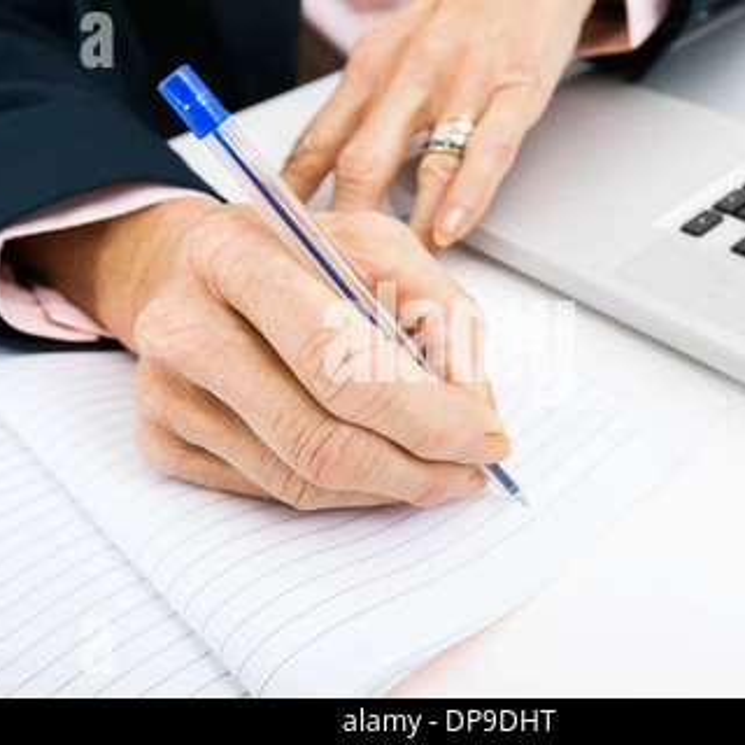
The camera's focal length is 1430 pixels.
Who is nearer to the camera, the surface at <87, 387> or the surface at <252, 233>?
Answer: the surface at <252, 233>
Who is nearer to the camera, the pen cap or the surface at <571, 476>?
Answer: the pen cap
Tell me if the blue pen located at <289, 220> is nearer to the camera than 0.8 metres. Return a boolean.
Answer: true
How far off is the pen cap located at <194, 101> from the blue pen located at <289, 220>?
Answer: 0.033 metres
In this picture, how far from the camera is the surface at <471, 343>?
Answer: 0.338 metres
